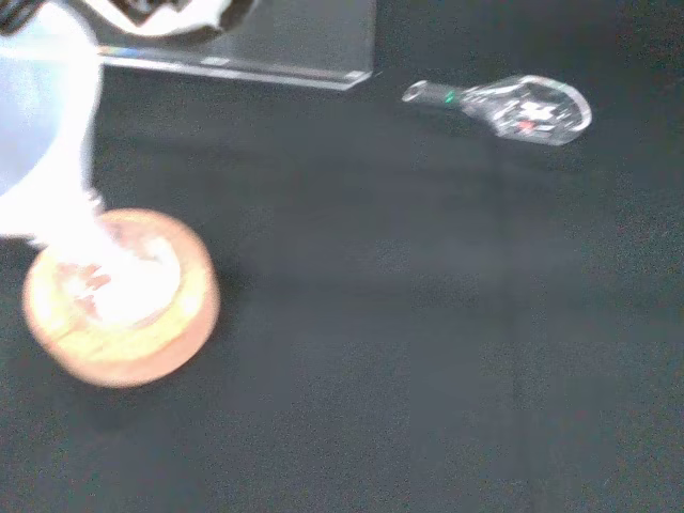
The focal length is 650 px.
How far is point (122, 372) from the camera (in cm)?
29.1
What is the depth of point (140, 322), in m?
0.287
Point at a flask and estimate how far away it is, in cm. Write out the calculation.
Position in the image: (513, 104)
Endpoints: (405, 90), (591, 117)
Apparent size = sqrt((591 - 405)^2 + (117 - 90)^2) = 188 px
Real size: about 11.3 cm
Depth = focal length * real size / apparent size = 650 * 11.3 / 188 = 39.1 cm
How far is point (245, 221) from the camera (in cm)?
35.2
